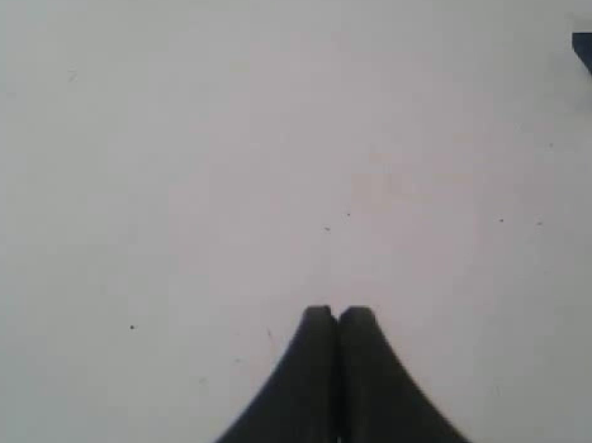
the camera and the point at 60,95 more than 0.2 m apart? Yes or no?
Yes
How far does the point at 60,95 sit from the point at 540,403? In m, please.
Approx. 0.380 m
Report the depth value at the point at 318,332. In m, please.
Approx. 0.106 m
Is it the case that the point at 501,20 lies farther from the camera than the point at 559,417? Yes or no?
Yes
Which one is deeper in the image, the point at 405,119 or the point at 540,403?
The point at 405,119
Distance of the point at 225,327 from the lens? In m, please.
Approx. 0.307 m
